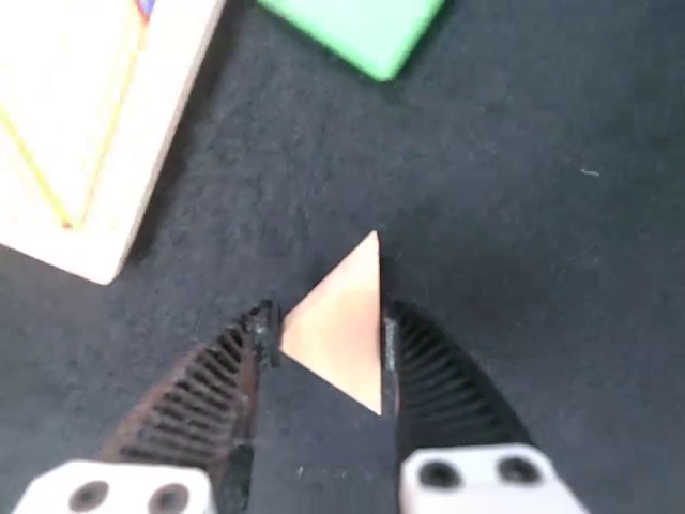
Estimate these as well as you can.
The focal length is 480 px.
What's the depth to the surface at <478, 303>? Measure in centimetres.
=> Looks like 13.5 centimetres.
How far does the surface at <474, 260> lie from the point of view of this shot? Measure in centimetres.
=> Close to 13.0 centimetres.
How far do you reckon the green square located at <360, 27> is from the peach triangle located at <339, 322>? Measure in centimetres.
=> Estimated: 6.9 centimetres.
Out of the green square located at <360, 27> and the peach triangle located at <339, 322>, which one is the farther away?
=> That would be the peach triangle.
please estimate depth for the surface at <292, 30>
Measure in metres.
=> Maybe 0.107 metres.
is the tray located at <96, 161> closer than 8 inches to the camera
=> yes
